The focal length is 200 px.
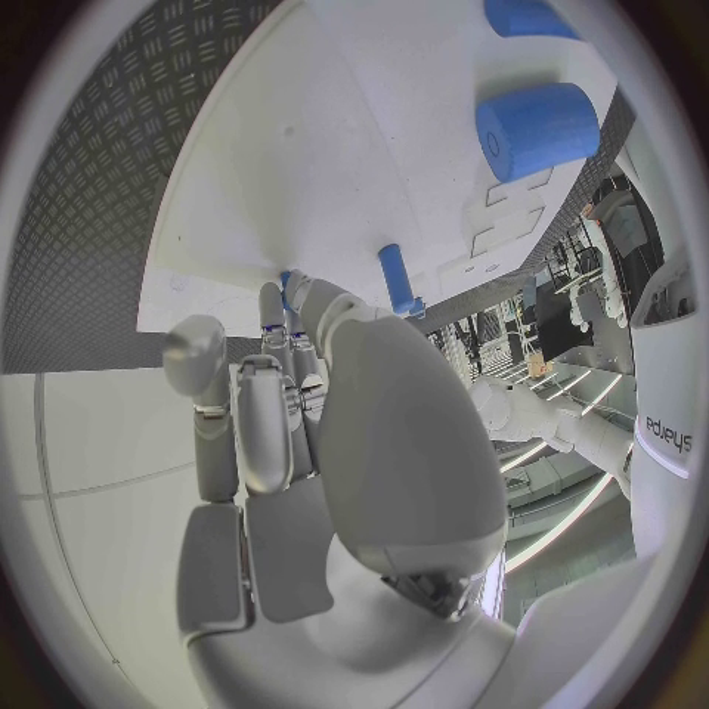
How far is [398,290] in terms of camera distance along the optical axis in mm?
137
